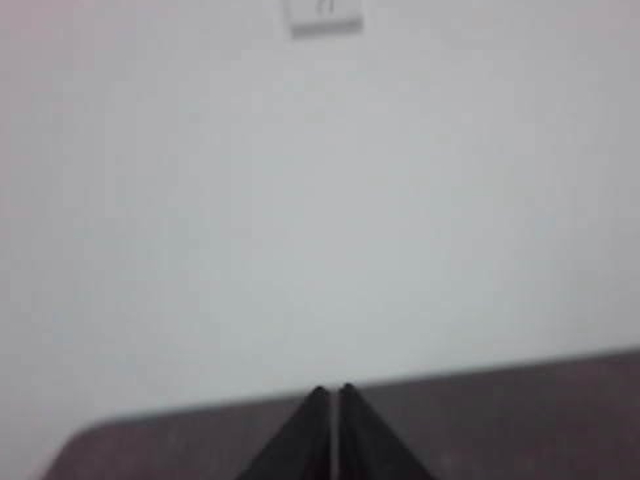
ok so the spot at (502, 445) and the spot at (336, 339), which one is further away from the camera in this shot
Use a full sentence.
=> Comparing the spot at (502, 445) with the spot at (336, 339), the object at greater depth is the spot at (336, 339).
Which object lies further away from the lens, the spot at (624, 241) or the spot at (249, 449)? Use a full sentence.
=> In terms of distance to the camera, between the spot at (624, 241) and the spot at (249, 449) the larger belongs to the spot at (624, 241).
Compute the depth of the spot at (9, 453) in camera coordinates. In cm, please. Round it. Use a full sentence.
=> The camera's distance to the spot at (9, 453) comes out to 76 cm.
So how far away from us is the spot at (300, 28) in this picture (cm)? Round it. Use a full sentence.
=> From the viewpoint of this photo, the spot at (300, 28) is 70 cm away.
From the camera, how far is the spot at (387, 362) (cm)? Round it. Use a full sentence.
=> Relative to the camera, the spot at (387, 362) sits at a depth of 78 cm.
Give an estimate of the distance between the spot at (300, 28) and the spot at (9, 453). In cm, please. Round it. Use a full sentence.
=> Between the spot at (300, 28) and the spot at (9, 453), the distance is 64 cm.
